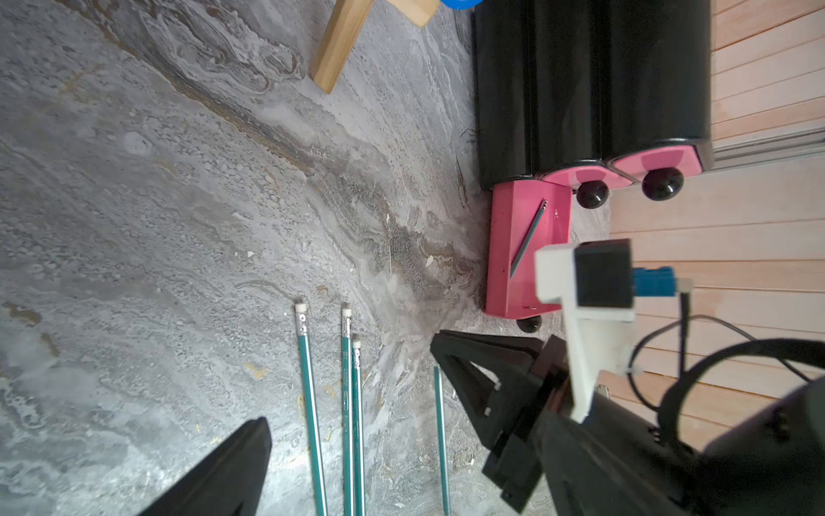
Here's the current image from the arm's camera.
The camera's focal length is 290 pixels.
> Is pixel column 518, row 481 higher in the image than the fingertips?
no
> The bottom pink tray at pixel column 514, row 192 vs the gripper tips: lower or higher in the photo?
higher
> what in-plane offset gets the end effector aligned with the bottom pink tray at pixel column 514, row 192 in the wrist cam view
11.2 cm right and 1.5 cm up
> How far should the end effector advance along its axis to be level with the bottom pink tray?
23.3 cm
